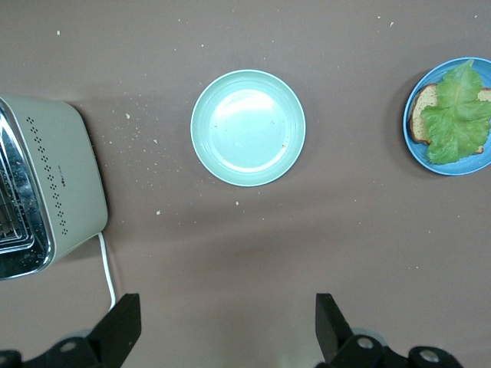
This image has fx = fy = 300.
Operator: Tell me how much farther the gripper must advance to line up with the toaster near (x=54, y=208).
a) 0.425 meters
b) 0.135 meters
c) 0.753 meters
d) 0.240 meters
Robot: d)
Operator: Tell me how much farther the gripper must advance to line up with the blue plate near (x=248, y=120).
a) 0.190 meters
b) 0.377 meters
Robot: b)
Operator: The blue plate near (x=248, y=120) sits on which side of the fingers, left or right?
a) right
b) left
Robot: a)
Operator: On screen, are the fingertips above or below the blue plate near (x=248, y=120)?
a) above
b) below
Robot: b)
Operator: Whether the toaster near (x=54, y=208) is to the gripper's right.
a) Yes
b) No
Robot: b)
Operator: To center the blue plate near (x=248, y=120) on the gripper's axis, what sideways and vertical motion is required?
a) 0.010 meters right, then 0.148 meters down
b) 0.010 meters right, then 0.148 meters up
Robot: b)
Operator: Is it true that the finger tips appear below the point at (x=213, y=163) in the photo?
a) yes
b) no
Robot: a)
